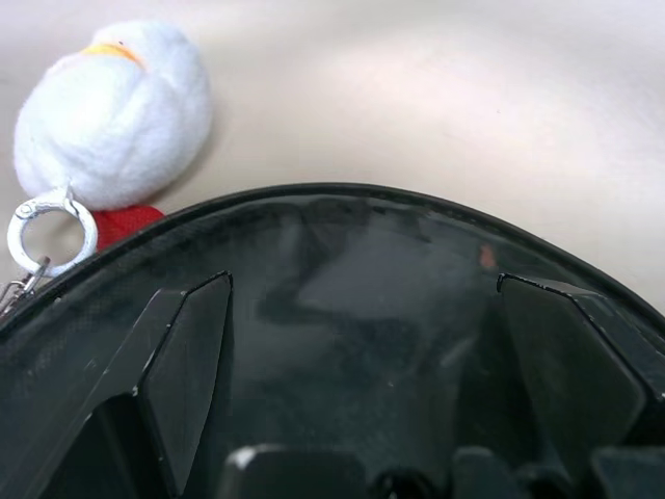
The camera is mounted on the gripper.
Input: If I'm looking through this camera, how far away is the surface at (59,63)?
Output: around 12.4 cm
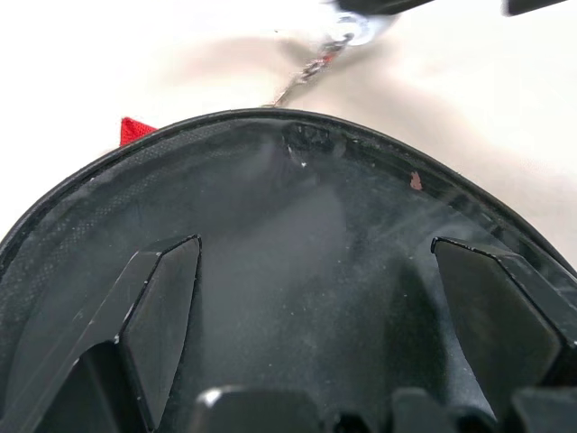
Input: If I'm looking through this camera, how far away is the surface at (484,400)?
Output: around 9.1 cm
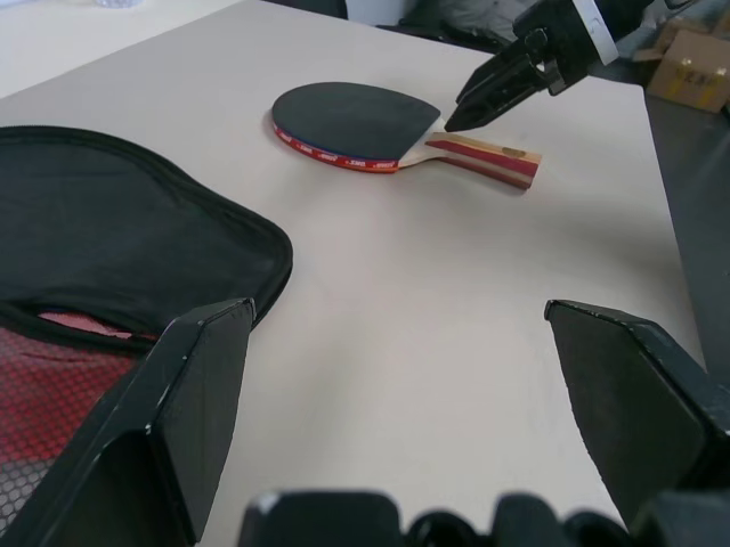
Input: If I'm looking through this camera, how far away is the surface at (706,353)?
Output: around 27.0 cm
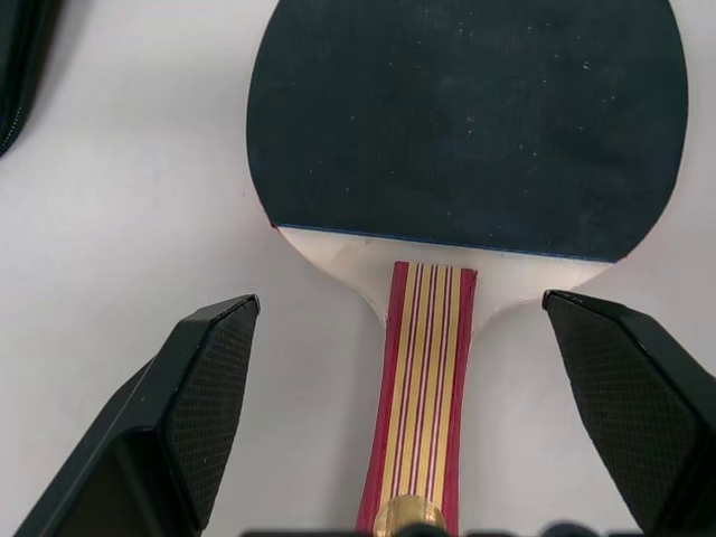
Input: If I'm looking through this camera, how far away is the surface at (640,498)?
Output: around 7.1 cm
